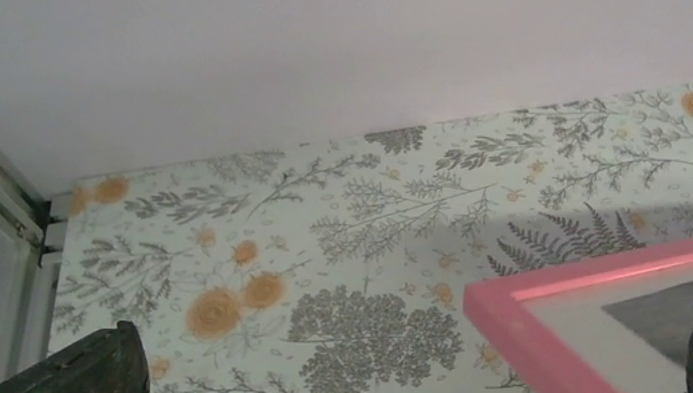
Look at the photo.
| the surface at x=203, y=164 distance from viewpoint | 55 centimeters |
| the surface at x=373, y=346 observed depth | 44 centimeters |
| the surface at x=448, y=305 vs the surface at x=436, y=125 closest | The surface at x=448, y=305 |
| the surface at x=633, y=94 depth | 56 centimeters |
